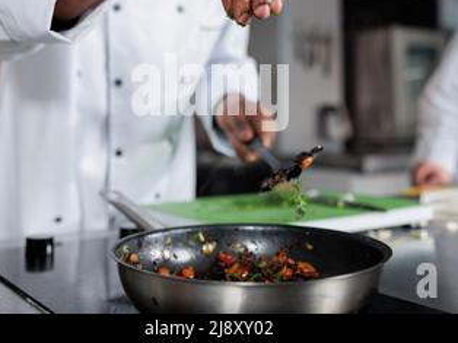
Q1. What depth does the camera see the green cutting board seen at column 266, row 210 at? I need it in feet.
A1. about 4.7 feet

